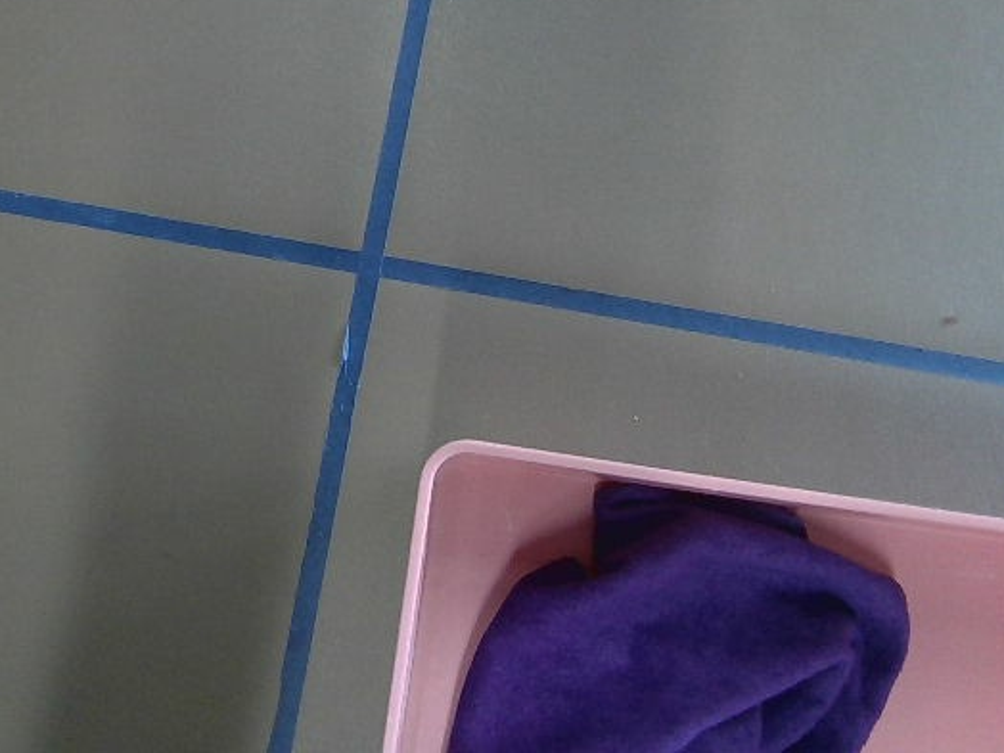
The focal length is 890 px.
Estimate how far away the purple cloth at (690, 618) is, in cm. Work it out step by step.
Real size ≈ 17.1 cm
Edges: (495, 618), (907, 618)
Apparent size = 907 − 495 = 412 px
Depth = focal length × real size ÷ apparent size = 890 × 17.1 ÷ 412 = 36.9 cm
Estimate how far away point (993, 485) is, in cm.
39.5
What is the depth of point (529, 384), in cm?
39.8
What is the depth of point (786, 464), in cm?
39.5
